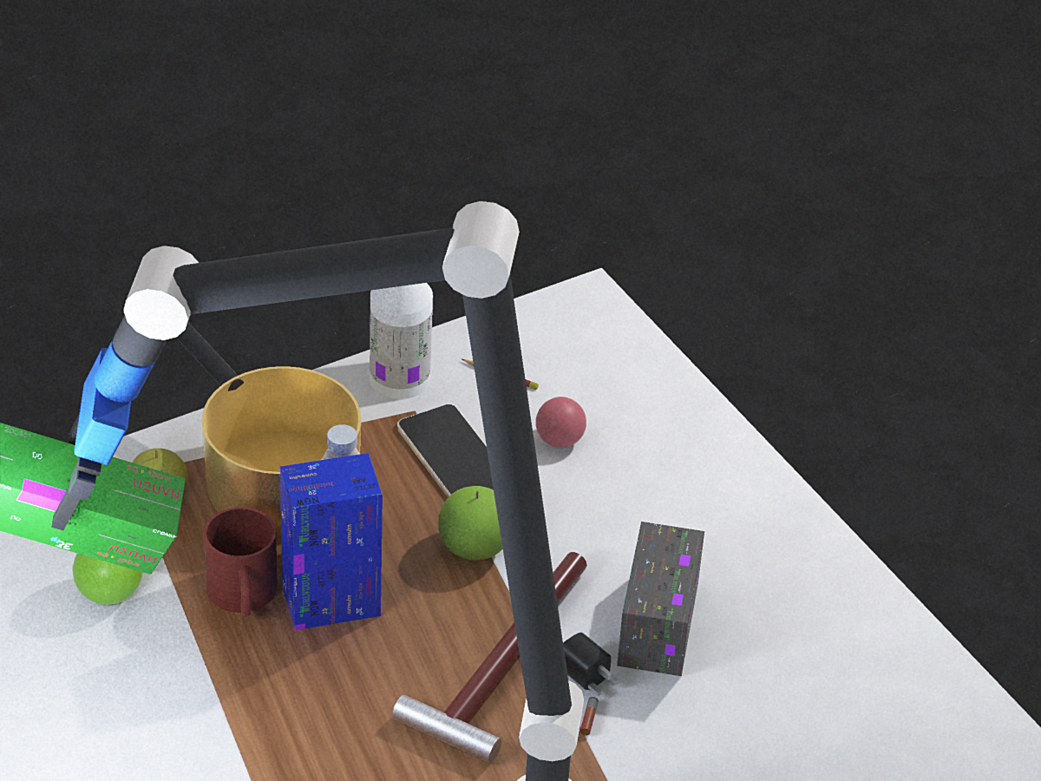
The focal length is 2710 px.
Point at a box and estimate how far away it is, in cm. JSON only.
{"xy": [660, 599], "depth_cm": 274.9}
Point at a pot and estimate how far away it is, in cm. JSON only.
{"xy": [264, 426], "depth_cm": 300.8}
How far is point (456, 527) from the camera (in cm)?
284.3
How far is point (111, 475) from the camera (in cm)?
241.8
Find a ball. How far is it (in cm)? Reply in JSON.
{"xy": [560, 422], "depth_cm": 298.7}
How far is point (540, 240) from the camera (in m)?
4.669
